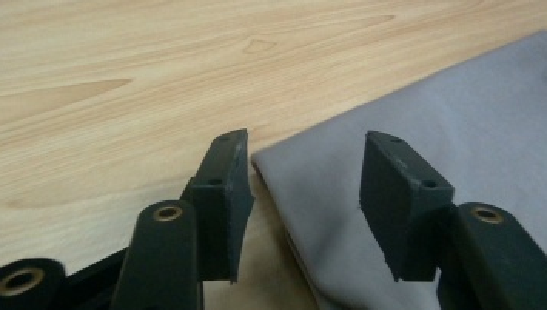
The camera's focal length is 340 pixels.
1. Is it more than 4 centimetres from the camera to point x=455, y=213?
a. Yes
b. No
a.
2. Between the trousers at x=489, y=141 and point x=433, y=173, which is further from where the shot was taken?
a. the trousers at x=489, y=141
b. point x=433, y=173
a.
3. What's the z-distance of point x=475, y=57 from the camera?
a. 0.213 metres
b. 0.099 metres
a.
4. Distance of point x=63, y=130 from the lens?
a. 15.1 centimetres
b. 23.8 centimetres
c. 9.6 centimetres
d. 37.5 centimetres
a.
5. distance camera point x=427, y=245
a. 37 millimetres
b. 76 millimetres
b.
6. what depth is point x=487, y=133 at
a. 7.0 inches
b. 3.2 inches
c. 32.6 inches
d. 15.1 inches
a.
